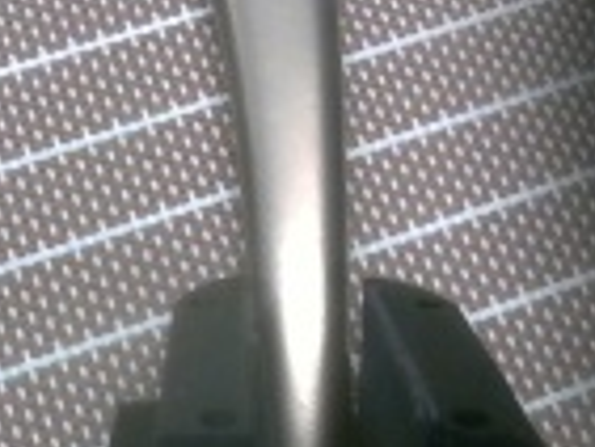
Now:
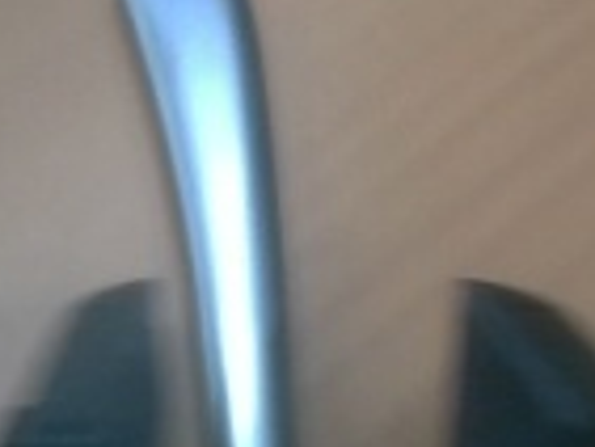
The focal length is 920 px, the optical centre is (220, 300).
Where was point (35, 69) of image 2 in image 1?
out of view
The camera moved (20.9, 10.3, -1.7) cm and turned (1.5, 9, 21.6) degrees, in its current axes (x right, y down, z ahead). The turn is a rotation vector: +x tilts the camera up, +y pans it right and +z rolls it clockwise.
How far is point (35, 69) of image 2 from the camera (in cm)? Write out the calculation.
Same point in image 1: out of view, so can't triangulate
Estimated depth ≈ 13.2 cm
